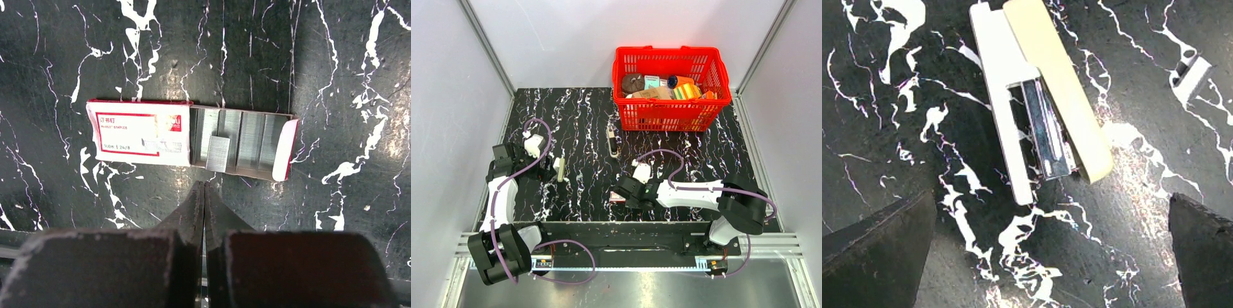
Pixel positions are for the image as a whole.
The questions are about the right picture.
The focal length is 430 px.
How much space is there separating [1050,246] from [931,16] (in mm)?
144

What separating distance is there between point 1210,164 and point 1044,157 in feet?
0.34

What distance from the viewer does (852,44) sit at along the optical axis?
236mm

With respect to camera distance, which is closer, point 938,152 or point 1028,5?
point 1028,5

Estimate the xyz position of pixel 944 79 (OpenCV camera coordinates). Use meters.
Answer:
(-0.045, -0.041, 0.239)

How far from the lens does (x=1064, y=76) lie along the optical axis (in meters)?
0.21

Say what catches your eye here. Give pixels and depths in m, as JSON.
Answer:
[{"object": "short staple strip", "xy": [1193, 79], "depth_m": 0.246}]

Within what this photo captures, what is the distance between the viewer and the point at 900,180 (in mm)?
239

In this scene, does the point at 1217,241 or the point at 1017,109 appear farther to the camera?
the point at 1017,109

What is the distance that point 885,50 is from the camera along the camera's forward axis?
237 mm

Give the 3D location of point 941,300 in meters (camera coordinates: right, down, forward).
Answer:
(-0.048, 0.081, 0.243)

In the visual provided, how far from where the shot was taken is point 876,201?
239 mm

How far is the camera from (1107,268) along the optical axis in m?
0.25

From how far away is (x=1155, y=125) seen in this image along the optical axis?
0.25 meters

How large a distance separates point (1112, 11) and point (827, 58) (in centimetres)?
15.9

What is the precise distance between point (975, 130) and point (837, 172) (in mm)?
77

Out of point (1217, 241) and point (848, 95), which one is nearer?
point (1217, 241)

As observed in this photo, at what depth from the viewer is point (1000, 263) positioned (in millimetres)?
244
